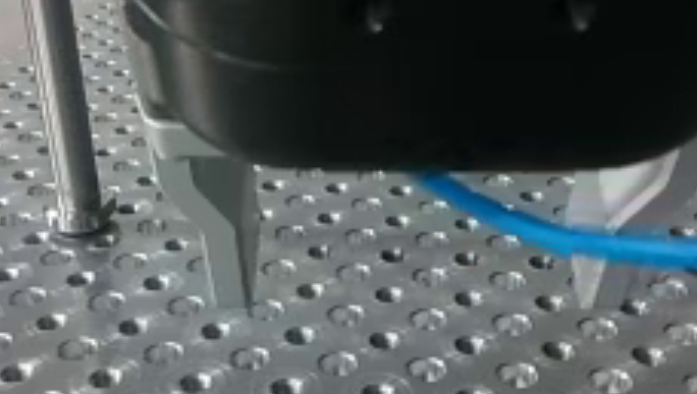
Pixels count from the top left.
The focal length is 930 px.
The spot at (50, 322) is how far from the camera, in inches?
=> 8.9 in.
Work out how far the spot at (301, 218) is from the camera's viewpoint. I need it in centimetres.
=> 27.1 cm.
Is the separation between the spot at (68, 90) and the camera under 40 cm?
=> Yep.
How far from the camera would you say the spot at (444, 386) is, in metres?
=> 0.200 m.
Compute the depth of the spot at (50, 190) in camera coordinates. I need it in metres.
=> 0.288 m.
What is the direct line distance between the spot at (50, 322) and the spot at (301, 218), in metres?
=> 0.078 m.
